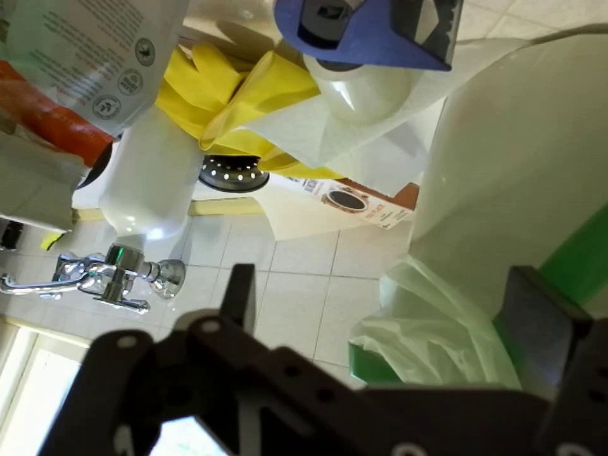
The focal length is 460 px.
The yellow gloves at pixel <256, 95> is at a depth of 33.5cm.
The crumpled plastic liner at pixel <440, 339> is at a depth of 19.8cm.
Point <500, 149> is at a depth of 24.8cm.
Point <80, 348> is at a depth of 99.4cm.
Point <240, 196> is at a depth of 71.6cm.
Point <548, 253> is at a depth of 20.1cm.
